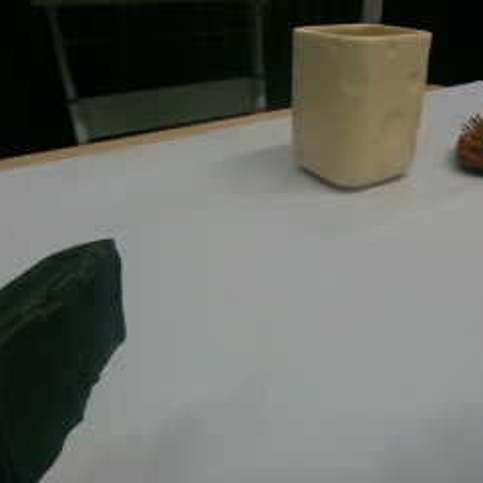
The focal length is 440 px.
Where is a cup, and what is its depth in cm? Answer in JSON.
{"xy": [357, 103], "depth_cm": 30.4}
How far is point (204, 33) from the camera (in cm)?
173.9
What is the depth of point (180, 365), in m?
0.191
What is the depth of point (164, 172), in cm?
37.9
